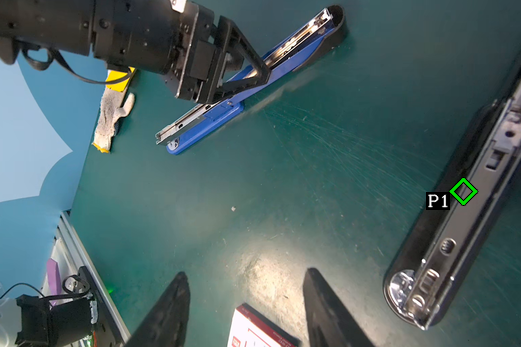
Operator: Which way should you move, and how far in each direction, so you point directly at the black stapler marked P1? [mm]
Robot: Right 137 mm, then up 4 mm.
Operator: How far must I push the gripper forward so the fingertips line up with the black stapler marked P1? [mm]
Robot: 51 mm.
